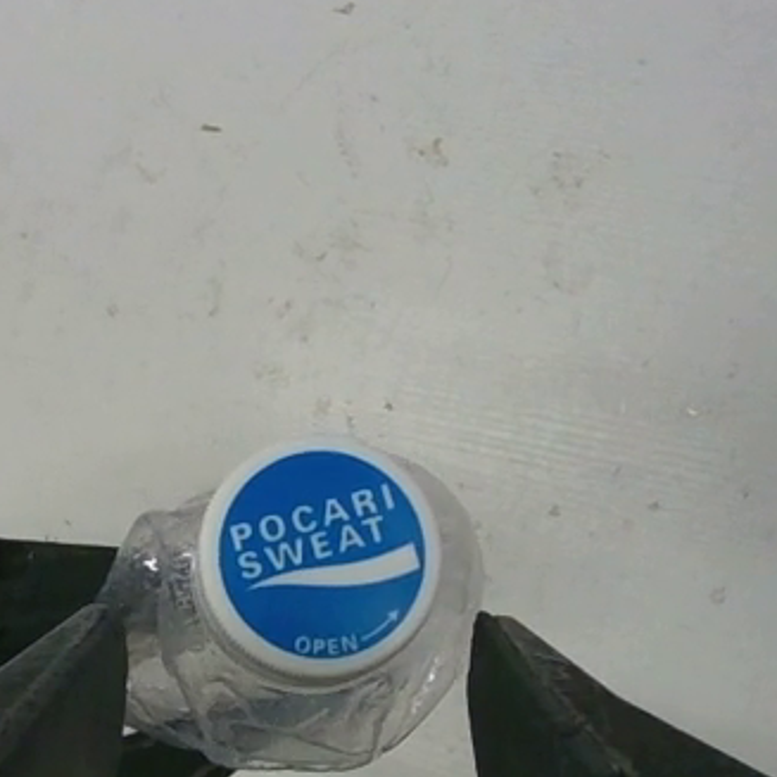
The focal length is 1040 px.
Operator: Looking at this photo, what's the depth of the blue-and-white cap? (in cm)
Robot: Around 12.4 cm
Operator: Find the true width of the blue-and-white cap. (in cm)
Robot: Around 3.0 cm
